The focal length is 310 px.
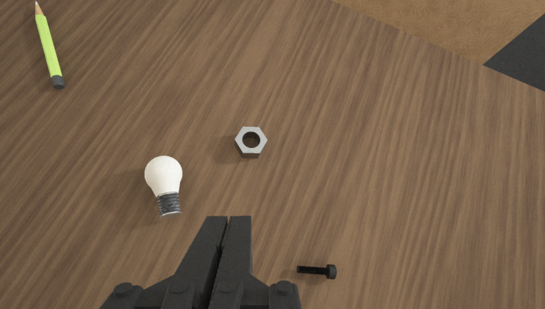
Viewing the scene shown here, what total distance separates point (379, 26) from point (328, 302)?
310 mm

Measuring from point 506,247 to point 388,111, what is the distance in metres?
0.17

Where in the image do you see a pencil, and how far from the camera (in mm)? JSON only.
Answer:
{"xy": [49, 49], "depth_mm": 289}

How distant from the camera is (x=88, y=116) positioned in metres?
0.28

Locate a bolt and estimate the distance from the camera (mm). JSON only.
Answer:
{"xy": [326, 271], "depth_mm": 253}

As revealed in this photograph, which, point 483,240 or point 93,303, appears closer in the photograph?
point 93,303

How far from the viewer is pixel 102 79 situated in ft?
0.97

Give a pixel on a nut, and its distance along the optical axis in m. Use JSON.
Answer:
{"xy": [252, 134], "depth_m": 0.289}

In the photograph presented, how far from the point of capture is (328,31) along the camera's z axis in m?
0.36

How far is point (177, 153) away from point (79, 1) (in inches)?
7.87

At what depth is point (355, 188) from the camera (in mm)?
292

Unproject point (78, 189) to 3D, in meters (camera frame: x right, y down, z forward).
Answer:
(-0.158, 0.029, 0.256)

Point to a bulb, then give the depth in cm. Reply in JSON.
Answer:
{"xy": [165, 184], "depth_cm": 24.3}

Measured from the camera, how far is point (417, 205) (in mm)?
295

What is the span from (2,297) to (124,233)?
8.7cm

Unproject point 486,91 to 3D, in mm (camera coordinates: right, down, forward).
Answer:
(247, -73, 362)

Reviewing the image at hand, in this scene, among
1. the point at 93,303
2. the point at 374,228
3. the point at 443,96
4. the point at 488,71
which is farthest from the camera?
the point at 488,71

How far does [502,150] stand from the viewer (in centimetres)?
33.4

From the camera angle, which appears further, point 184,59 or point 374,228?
point 184,59

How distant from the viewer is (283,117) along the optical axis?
309mm

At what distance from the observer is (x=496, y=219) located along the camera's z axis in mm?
302
